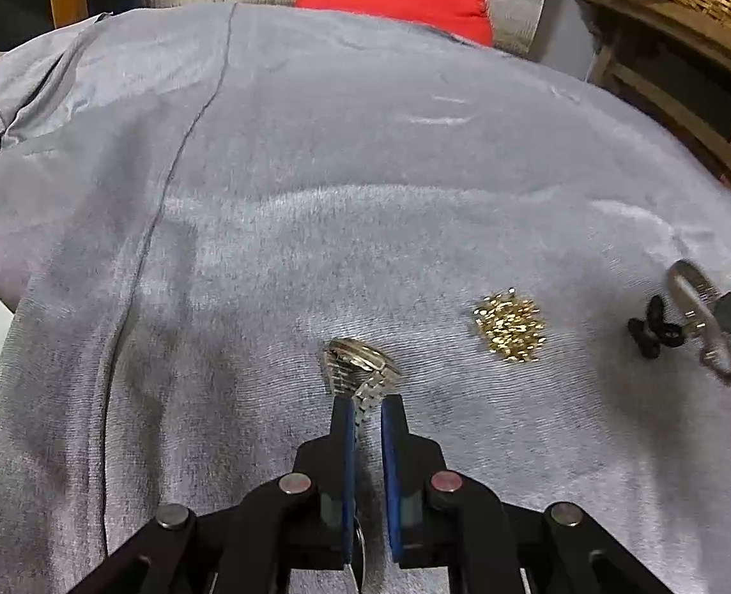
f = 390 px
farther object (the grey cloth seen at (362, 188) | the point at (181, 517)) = the grey cloth seen at (362, 188)
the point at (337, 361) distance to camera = 6 inches
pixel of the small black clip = (653, 329)
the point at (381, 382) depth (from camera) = 6 inches
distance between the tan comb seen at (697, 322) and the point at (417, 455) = not in frame
